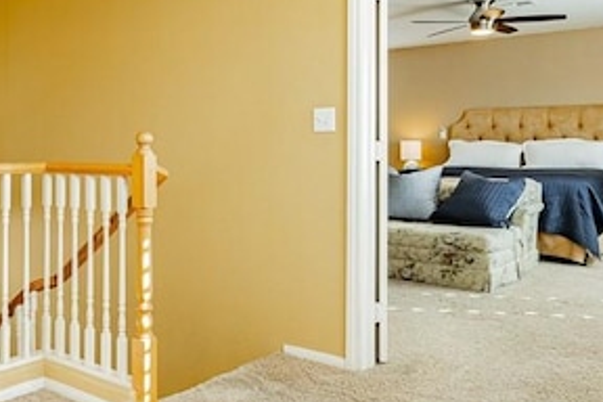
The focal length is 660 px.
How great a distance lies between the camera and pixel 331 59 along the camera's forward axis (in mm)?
3013

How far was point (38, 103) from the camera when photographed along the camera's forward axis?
428 centimetres

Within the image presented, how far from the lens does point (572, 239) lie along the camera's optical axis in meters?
6.22

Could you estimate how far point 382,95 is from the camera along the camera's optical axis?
10.1 ft

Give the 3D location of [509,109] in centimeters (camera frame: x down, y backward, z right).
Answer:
(-110, -848, 240)

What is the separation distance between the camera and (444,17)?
726cm

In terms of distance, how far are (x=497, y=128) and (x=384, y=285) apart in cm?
583

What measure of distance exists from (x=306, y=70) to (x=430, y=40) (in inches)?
233

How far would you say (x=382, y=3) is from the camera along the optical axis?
309cm

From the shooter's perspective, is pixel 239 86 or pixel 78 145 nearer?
pixel 239 86

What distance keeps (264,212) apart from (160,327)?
104 cm

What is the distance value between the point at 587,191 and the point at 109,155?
4251mm

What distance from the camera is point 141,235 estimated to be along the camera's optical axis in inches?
92.3

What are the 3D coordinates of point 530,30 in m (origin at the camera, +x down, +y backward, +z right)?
(-1.94, -8.04, 2.51)

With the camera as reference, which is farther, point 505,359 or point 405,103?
point 405,103

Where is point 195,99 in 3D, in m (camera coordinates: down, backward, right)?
(-0.55, -3.50, -0.58)

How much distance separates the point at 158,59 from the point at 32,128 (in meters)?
1.30

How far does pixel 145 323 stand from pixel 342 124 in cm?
124

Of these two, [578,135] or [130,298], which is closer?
[130,298]

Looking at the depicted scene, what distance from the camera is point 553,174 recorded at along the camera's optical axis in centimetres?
690

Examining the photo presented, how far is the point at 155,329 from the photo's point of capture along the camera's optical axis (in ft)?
12.3

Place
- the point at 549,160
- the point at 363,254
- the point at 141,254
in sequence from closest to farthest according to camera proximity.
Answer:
the point at 141,254
the point at 363,254
the point at 549,160

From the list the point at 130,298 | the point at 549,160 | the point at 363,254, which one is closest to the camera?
the point at 363,254
